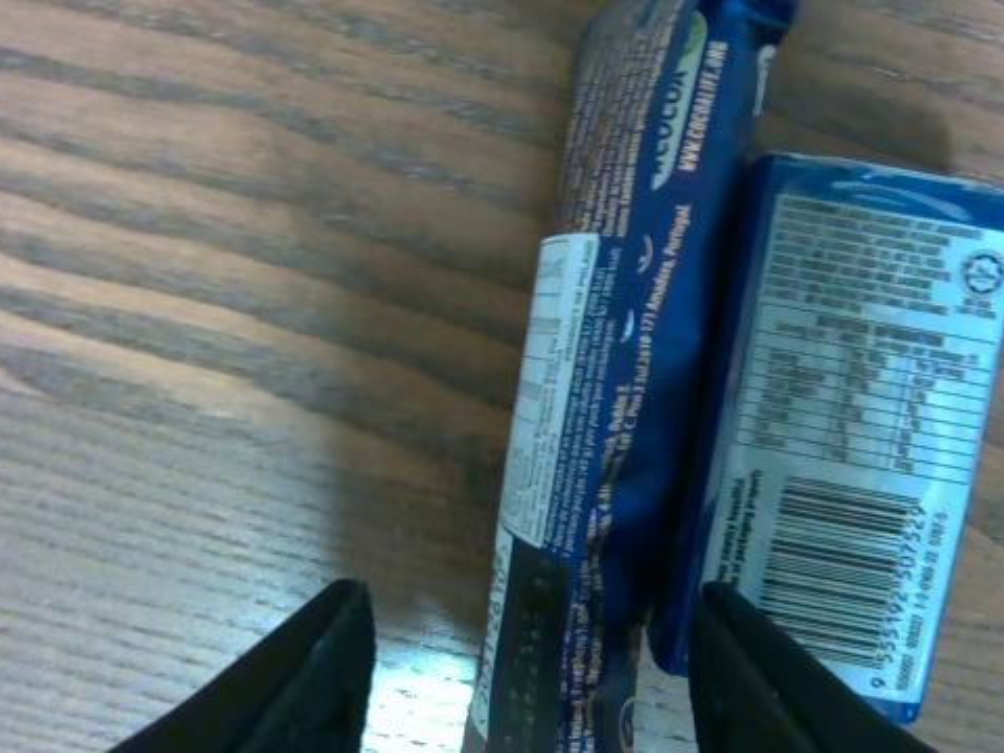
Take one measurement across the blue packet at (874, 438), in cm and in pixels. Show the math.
Real span: about 3.9 cm
Endpoints: (707, 402), (975, 460)
Span in pixels = sqrt((975 - 707)^2 + (460 - 402)^2) = 274 px
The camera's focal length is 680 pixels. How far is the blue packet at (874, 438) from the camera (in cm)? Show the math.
Distance = focal length * real span / span in pixels = 680 * 3.9 / 274 = 9.7 cm
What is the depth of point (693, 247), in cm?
9.2
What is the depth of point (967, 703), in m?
0.121
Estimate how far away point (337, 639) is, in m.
0.081
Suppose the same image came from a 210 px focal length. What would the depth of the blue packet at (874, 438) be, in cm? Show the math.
Distance = focal length * real span / span in pixels = 210 * 3.9 / 274 = 3.0 cm
